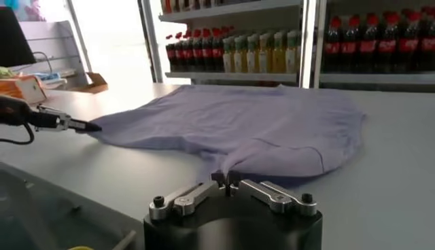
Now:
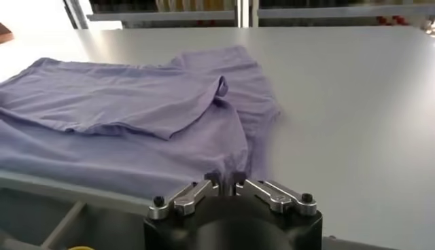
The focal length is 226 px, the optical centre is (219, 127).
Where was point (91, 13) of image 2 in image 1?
[169, 72]
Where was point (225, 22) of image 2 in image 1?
[287, 83]
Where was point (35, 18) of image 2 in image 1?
[125, 74]
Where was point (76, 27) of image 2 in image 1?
[155, 81]
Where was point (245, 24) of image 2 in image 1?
[305, 86]
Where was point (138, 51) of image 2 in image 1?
[207, 104]
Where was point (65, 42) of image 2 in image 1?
[148, 92]
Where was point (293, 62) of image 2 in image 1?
[363, 125]
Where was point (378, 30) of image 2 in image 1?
out of view
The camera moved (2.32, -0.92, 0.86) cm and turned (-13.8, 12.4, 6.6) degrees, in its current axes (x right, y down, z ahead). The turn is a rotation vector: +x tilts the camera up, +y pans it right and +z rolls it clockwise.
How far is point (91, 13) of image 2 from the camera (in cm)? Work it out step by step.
Same point in image 1: (169, 72)
Lens distortion: small
With the camera's turn undone = (169, 72) rotated by (13.8, -12.4, -6.6) degrees = (95, 12)
Shift in x = 95 - 91 = 4 px, too small to triangulate
Depth ≈ 129.9 cm
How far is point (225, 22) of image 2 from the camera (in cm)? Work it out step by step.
Same point in image 1: (287, 83)
Lens distortion: small
With the camera's turn undone = (287, 83) rotated by (13.8, -12.4, -6.6) degrees = (231, 20)
Shift in x = 231 - 225 = 6 px, too small to triangulate
Depth ≈ 129.2 cm
